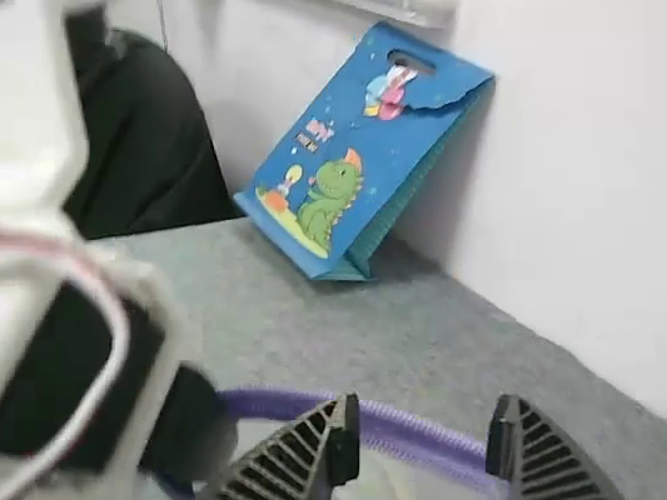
What is the real-world size of the blue gift bag at its longest? Write numbers in words. two hundred fifty-nine millimetres
